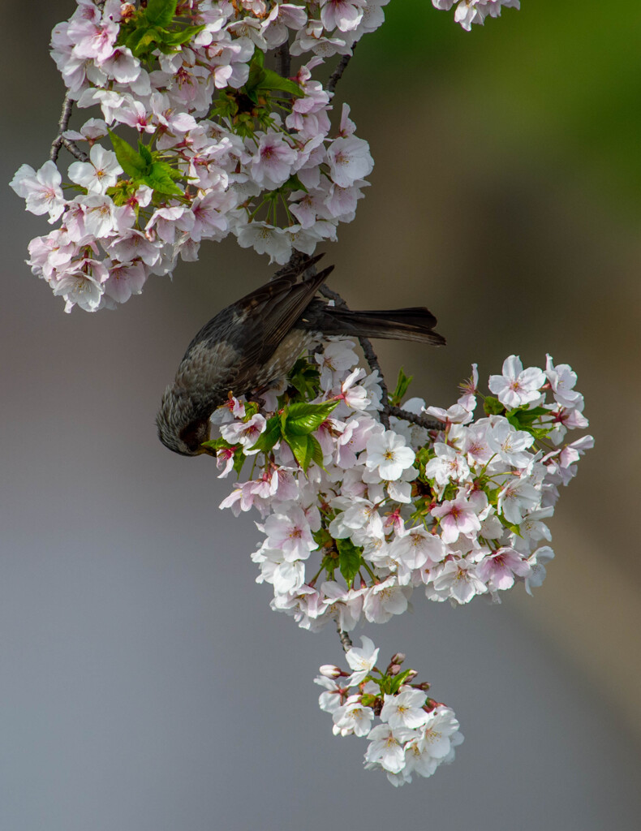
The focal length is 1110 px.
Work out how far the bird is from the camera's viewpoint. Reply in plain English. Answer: I'd estimate 826 mm.
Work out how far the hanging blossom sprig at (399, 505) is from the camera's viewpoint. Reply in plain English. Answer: I'd estimate 742 mm.
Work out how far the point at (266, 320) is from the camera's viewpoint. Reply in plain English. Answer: I'd estimate 838 mm.
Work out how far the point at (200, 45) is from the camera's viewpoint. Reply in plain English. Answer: I'd estimate 682 mm.
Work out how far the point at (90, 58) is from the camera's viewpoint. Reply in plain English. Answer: I'd estimate 675 mm.
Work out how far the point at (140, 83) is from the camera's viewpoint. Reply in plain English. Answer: I'd estimate 676 mm.
